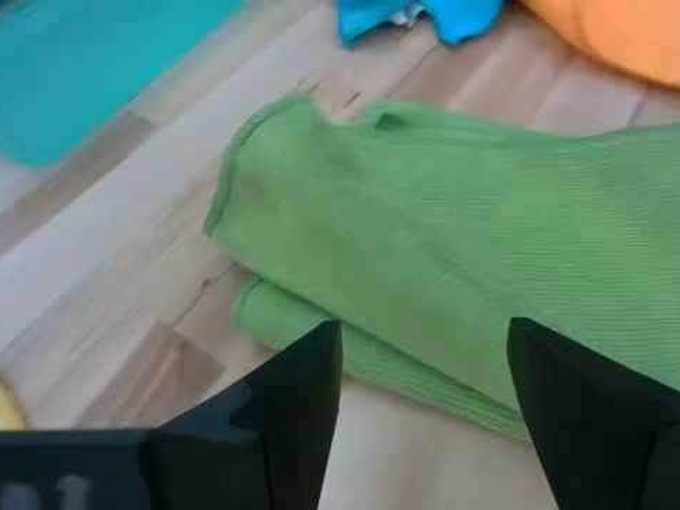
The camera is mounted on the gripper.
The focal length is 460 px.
> For this image, determine the depth of the spot at pixel (305, 431).
Approx. 74 mm.
> For this image, determine the depth of the spot at pixel (233, 111).
Approx. 269 mm.
> For this image, determine the depth of the spot at pixel (458, 105).
Approx. 247 mm.
> For this image, determine the depth of the spot at pixel (47, 233).
Approx. 235 mm.
> For this image, determine the depth of the spot at pixel (332, 420).
Approx. 93 mm.
